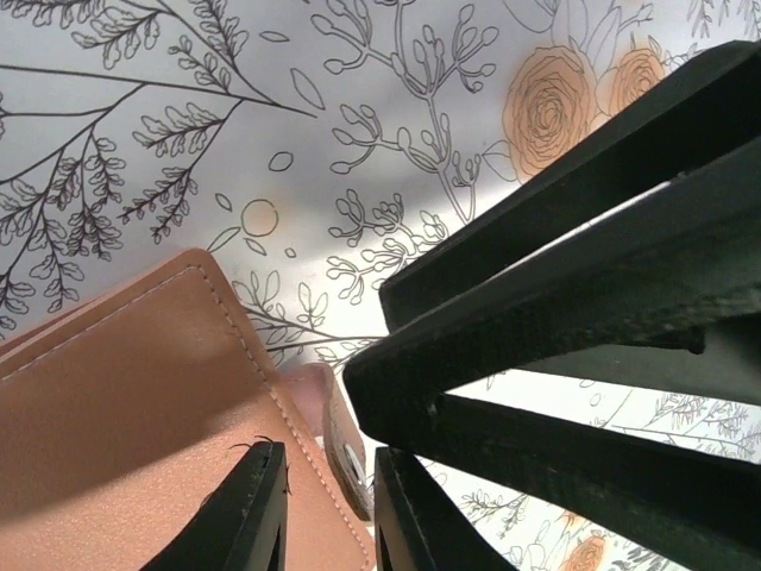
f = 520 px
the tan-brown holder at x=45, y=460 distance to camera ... 9.1 centimeters
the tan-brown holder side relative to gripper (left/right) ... left
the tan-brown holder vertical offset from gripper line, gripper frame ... up by 0.4 centimeters
